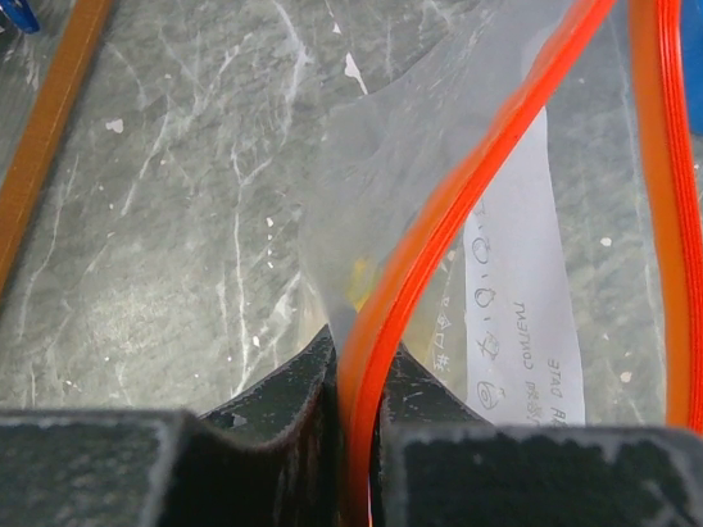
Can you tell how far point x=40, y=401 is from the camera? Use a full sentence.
Relative to the camera, point x=40, y=401 sits at a depth of 36.0 centimeters.
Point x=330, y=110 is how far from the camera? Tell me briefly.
The distance between the lens and point x=330, y=110 is 41.0 centimeters.
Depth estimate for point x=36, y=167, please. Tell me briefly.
The image puts point x=36, y=167 at a depth of 37.5 centimeters.
